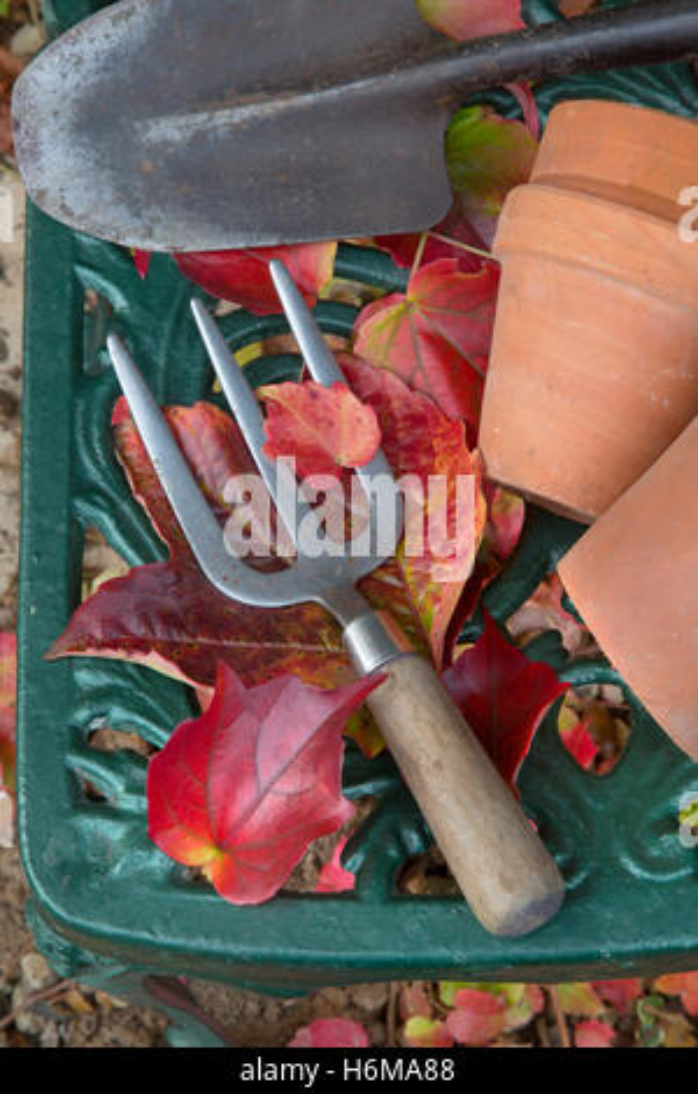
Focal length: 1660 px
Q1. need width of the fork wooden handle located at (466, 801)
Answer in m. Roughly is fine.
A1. It's about 0.03 m across.

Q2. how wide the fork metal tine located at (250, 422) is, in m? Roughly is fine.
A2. Just about 0.01 m.

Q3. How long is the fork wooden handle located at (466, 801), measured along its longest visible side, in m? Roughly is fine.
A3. 0.11 m.

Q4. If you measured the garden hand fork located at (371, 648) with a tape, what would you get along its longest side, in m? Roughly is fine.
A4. Roughly 0.27 m.

